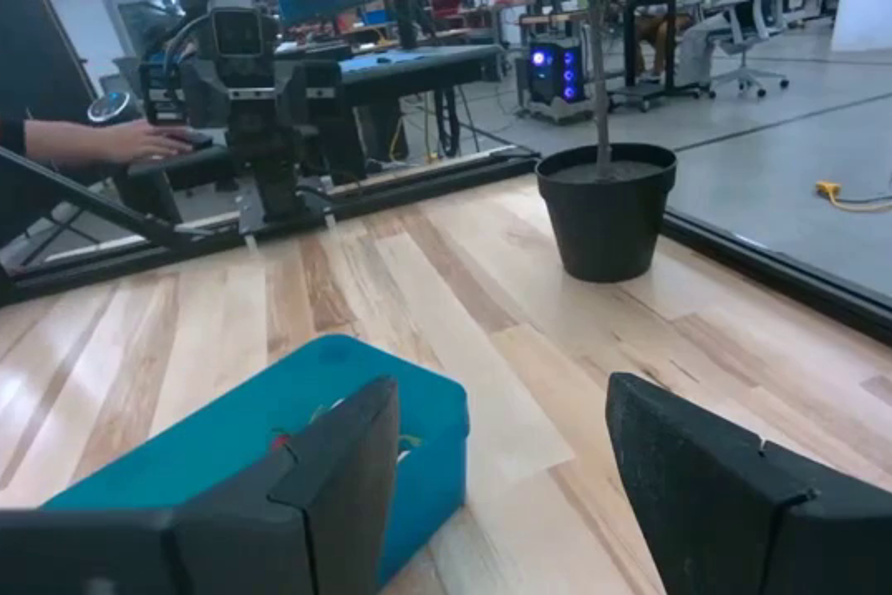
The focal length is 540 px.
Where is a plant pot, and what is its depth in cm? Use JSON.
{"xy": [607, 212], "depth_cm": 45.5}
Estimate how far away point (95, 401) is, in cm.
44.0
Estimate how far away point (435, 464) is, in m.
0.250
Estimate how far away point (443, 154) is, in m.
1.656
